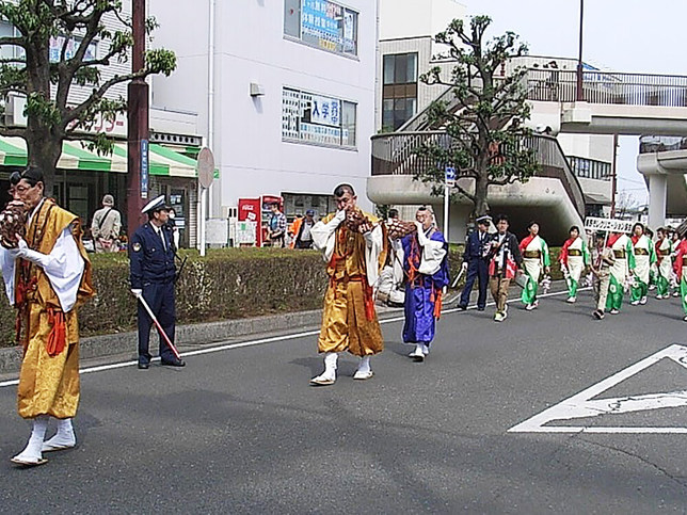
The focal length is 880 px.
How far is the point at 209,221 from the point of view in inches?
843

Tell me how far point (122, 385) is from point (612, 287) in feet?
33.0

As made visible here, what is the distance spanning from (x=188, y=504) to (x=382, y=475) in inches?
49.4

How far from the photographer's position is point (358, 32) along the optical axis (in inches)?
1188

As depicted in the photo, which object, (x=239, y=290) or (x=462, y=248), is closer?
(x=239, y=290)

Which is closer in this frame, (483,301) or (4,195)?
(483,301)

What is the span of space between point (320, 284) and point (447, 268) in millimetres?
4625

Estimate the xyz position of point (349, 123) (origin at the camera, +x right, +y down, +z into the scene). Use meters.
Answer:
(0.20, -4.61, 30.02)

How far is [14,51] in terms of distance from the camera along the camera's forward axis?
770 inches

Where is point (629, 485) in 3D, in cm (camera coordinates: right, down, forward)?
(173, 138, 530)

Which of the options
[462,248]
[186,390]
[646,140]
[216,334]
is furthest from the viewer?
[646,140]

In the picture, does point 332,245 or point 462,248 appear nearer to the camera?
point 332,245

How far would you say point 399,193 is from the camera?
24.1 m

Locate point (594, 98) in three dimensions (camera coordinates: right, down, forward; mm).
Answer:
(7472, -4727, 26042)

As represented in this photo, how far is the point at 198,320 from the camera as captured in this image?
12.1 meters

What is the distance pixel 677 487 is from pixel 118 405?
14.6ft

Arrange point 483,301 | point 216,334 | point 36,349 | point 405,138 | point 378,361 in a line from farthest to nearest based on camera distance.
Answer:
point 405,138
point 483,301
point 216,334
point 378,361
point 36,349

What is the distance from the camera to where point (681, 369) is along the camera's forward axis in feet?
31.5

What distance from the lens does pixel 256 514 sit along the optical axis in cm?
472

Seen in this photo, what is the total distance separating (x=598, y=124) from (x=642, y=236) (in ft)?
27.7

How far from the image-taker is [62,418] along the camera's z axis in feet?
18.7

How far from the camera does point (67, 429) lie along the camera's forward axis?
19.6 feet

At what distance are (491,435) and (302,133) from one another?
22105 mm
